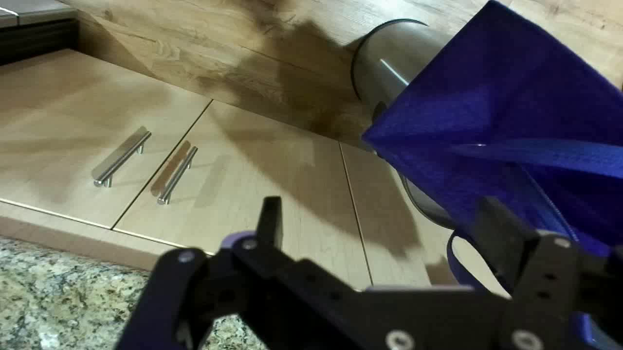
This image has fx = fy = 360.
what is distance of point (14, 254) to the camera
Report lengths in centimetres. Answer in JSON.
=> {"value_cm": 39.2}
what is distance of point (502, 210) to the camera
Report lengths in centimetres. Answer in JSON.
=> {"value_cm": 14.2}
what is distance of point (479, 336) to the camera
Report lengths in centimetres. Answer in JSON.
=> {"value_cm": 8.1}
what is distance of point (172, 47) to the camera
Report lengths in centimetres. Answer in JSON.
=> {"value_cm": 99.5}
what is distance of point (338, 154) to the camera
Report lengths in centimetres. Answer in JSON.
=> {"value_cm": 101.9}
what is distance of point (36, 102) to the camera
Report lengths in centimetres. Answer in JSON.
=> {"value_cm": 69.3}
